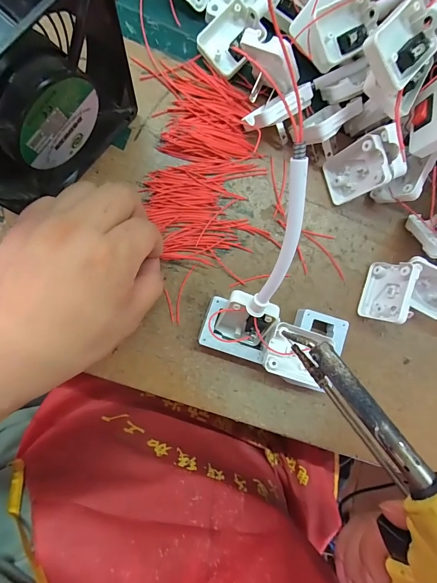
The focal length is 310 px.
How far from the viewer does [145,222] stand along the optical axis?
19.2cm

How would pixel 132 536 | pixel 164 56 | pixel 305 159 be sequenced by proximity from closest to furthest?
pixel 305 159
pixel 132 536
pixel 164 56

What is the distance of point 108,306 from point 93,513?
16.0 cm

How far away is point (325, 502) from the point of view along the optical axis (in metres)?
0.365

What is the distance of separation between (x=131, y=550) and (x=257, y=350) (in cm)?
16.0

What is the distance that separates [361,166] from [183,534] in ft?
1.015

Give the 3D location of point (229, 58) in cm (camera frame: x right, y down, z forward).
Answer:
(0.9, -19.3, 26.1)

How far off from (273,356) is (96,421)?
0.195 m

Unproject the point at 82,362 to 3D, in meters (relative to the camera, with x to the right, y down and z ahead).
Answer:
(-0.075, 0.039, 0.174)

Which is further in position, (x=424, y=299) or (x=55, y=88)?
(x=424, y=299)

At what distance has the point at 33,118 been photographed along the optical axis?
0.548 feet

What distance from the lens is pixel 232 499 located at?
25.3 centimetres

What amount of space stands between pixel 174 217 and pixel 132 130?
78mm

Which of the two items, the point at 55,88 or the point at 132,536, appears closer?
the point at 55,88

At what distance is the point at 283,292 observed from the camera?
0.876ft

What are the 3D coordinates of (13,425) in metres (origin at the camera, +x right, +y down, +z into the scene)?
(-0.225, 0.148, 0.347)

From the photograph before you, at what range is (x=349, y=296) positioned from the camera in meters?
0.274

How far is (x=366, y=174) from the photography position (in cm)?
25.0

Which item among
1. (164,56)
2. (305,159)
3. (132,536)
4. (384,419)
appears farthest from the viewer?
(164,56)

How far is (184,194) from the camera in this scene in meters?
0.254

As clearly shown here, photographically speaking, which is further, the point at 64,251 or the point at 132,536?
the point at 132,536

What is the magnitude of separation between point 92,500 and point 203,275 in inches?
7.31

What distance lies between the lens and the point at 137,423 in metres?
0.308
